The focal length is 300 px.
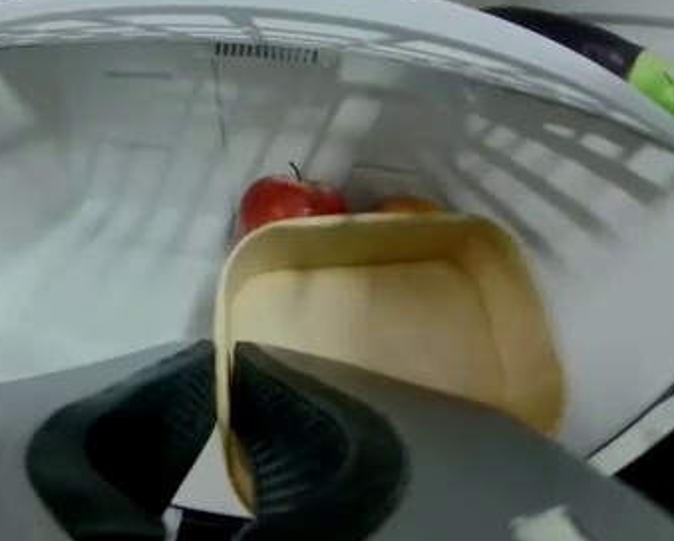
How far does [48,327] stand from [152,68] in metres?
0.20

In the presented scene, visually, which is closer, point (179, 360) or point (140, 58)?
point (179, 360)

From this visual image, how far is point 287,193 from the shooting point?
192 mm

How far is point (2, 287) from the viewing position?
12.6 centimetres

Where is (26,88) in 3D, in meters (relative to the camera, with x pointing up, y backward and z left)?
(0.117, -0.105, 0.206)

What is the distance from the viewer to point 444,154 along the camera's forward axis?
0.26 meters

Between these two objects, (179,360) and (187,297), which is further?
(187,297)

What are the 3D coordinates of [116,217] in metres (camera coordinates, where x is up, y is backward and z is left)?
(0.040, -0.218, 0.195)

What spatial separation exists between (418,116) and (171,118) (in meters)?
0.20

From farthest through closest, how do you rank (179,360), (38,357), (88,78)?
(88,78) > (38,357) > (179,360)

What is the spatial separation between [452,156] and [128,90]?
0.909 feet

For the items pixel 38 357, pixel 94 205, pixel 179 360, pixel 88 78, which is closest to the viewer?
pixel 179 360

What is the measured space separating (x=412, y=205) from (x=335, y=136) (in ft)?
0.27

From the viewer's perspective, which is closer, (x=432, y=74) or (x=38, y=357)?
(x=38, y=357)

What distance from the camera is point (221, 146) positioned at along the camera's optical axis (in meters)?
0.21

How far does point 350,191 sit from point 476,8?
0.18 metres

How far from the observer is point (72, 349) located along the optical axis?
137mm

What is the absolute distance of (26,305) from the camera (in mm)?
133

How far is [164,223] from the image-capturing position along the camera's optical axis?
0.23 metres

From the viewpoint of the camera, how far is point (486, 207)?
9.06 inches

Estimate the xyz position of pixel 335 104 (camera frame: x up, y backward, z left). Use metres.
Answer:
(0.124, -0.211, -0.005)

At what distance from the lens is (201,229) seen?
0.805ft

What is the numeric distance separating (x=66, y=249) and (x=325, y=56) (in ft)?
0.83
